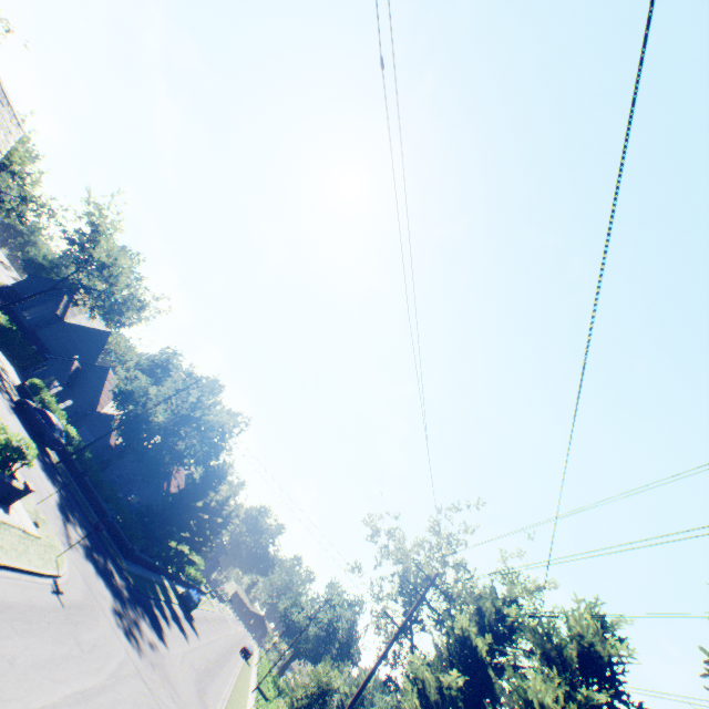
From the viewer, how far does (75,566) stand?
1677 centimetres

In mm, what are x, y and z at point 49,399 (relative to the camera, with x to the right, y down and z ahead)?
(-28330, 4165, 32906)

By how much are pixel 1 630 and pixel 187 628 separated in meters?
28.3

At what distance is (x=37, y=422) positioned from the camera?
88.3 ft

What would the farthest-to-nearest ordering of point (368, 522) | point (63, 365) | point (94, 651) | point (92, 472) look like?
point (63, 365) > point (368, 522) > point (92, 472) > point (94, 651)

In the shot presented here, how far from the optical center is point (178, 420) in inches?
1248

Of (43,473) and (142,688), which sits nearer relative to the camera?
(142,688)

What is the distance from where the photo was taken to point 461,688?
487 inches

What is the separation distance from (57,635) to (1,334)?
44.6 meters

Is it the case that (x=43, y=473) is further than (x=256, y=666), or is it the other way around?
(x=256, y=666)

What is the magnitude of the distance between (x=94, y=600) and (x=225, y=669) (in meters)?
27.0

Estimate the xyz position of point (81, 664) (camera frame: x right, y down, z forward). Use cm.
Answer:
(-891, 1011, 1157)

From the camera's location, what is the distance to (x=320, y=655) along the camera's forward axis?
79875 millimetres

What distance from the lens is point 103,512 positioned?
28.2 metres

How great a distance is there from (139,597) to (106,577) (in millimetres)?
4785

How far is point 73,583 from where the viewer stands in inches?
601

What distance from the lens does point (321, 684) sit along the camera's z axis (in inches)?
878

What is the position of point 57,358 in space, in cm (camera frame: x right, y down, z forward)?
(-3692, 48, 4400)

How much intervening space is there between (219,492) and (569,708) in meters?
35.0

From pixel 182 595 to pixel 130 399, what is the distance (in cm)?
2097

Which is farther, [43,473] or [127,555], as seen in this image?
[127,555]

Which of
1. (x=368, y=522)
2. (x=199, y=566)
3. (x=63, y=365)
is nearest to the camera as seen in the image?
(x=368, y=522)

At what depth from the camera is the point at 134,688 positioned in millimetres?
13852
